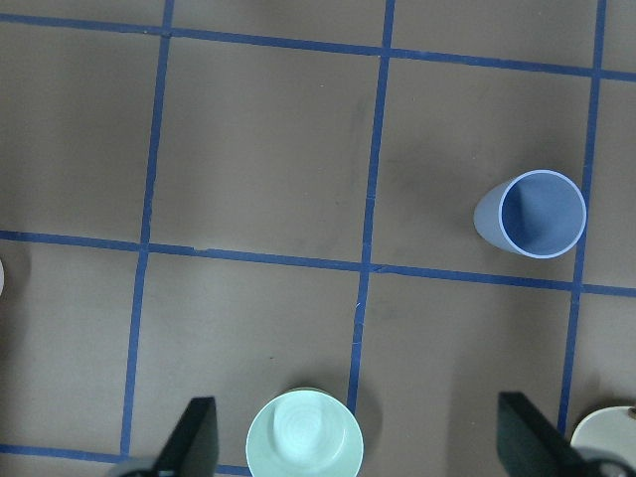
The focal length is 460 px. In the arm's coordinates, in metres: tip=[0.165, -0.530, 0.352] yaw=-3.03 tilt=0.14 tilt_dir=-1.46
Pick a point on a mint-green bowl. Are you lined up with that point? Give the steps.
Mint-green bowl: at (303, 437)
Going straight down, the gripper lands at: (332, 307)
Error right in the image ≈ -0.034 m
Error up in the image ≈ -0.144 m
Image right, in the arm's axes = (cos(yaw), sin(yaw)) = (cos(-3.03), sin(-3.03)) = (-0.994, -0.111)
Image up, in the arm's axes = (-sin(yaw), cos(yaw)) = (0.111, -0.994)
Move = error right * image right + error up * image up = -0.034 * (-0.994, -0.111) + (-0.144) * (0.111, -0.994) = (0.018, 0.147) m
Goal = tip + move = (0.165, -0.530) + (0.018, 0.147) = (0.183, -0.383) m
Length of the move = sqrt(0.018^2 + 0.147^2) = 0.148 m
Lined up (within 0.02 m)? 0.148 >= 0.02, so no
